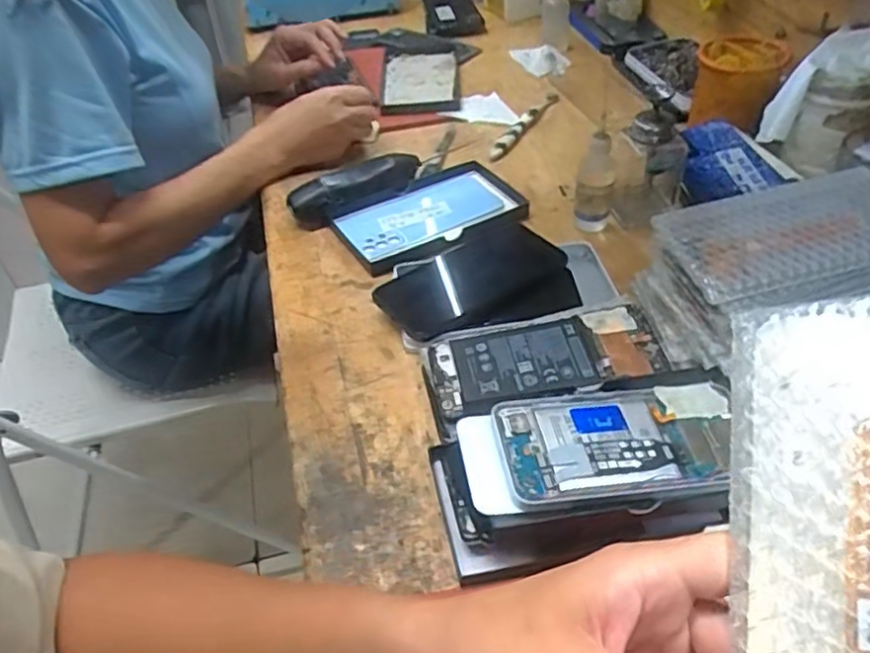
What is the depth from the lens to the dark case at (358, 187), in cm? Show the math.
Opposite edges: (293, 216), (415, 156)
Actual span across the line of sight ≈ 14.0 cm
Span in pixels = √((415 - 293)² + (216 - 156)²) = 136 px
Focal length ≈ 670 px
Distance = focal length · actual span / span in pixels = 670 · 14.0 / 136 = 69.0 cm
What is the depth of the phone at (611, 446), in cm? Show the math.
Opposite edges: (503, 460), (729, 435)
Actual span across the line of sight ≈ 14.0 cm
Span in pixels = √((729 - 503)² + (460 - 435)²) = 227 px
Distance = focal length · actual span / span in pixels = 670 · 14.0 / 227 = 41.3 cm
